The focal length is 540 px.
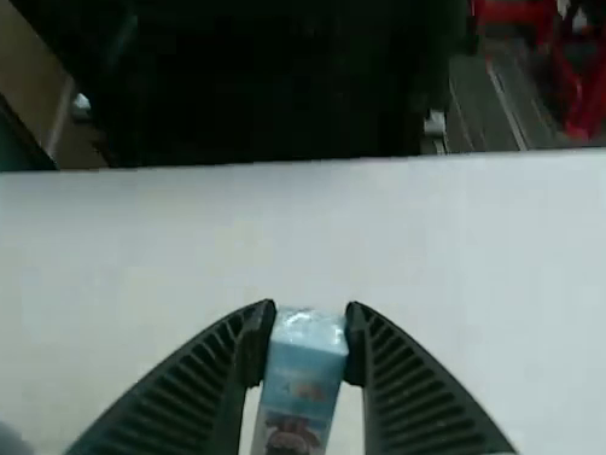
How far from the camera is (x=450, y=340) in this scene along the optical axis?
39.4 centimetres

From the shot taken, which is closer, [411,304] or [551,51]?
[411,304]

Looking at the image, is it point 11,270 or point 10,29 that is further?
point 10,29

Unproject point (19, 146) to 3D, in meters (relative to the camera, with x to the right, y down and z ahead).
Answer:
(-0.525, -0.150, 1.037)

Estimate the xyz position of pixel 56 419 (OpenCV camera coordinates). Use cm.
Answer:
(-16.7, 13.0, 37.7)

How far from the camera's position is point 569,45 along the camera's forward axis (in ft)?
5.55

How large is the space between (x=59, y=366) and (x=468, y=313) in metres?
0.30

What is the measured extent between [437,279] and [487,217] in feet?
0.27

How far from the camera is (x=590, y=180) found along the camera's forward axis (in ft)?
1.59

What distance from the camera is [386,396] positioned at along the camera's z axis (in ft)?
0.32

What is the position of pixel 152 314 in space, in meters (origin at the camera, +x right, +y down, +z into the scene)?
(-0.115, 0.067, 0.425)

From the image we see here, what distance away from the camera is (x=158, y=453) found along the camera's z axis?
0.08 m

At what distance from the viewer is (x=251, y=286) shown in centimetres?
43.4

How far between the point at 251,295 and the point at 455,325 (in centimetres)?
15.8

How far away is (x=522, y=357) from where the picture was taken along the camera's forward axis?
1.255ft

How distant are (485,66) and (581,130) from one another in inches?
15.17

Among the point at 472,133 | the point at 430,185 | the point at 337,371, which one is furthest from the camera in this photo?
the point at 472,133

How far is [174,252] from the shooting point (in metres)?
0.46

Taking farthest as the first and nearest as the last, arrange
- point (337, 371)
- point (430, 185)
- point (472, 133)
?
point (472, 133)
point (430, 185)
point (337, 371)

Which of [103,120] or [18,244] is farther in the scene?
[103,120]

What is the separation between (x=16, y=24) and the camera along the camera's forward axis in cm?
106.6

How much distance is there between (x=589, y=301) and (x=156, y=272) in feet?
1.12

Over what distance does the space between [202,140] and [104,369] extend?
294 mm
